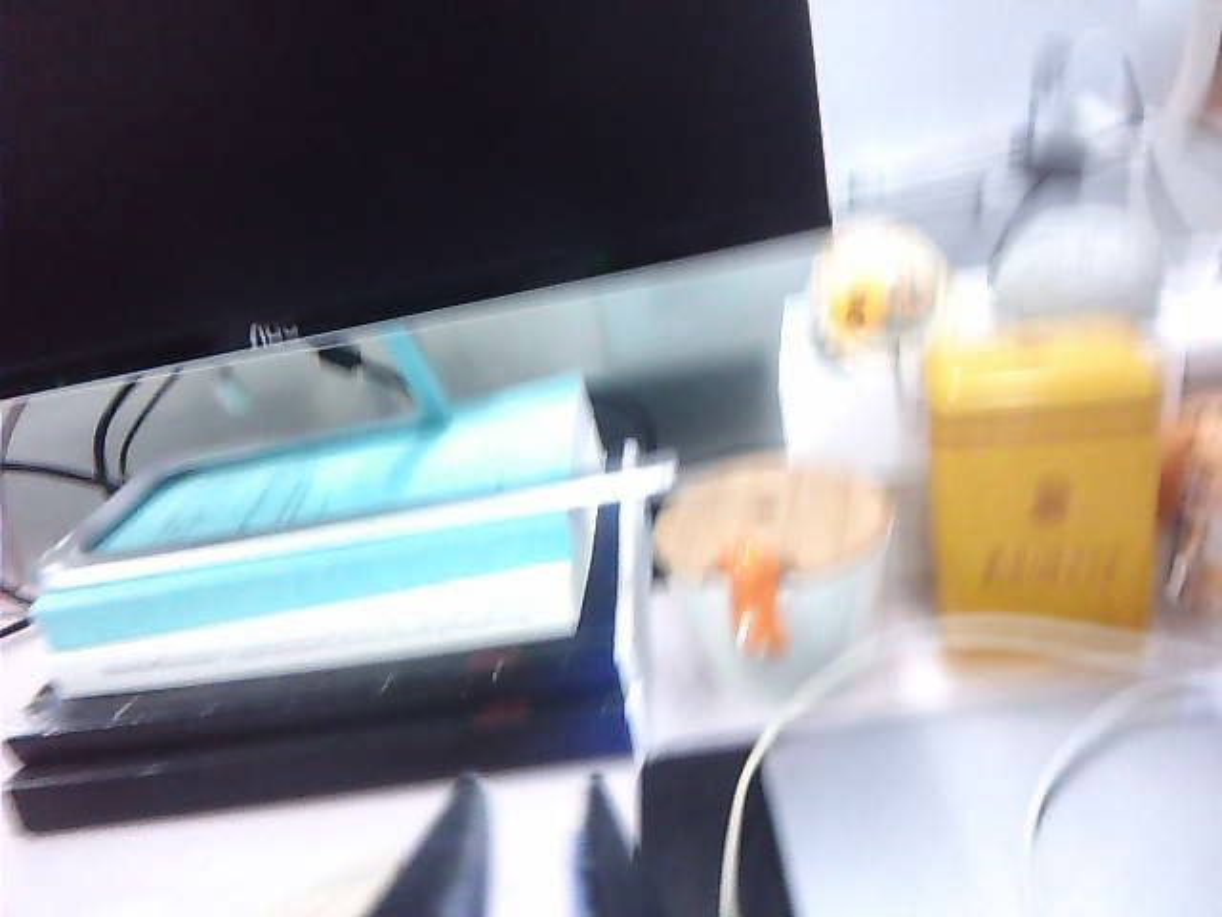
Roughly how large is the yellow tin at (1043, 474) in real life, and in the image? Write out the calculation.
Physical size ≈ 13.3 cm
Edges: (1043, 323), (1043, 612)
Size in pixels = 612 − 323 = 289 px
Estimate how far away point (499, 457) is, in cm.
45.7
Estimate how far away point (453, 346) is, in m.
0.606
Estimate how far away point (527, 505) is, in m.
0.397
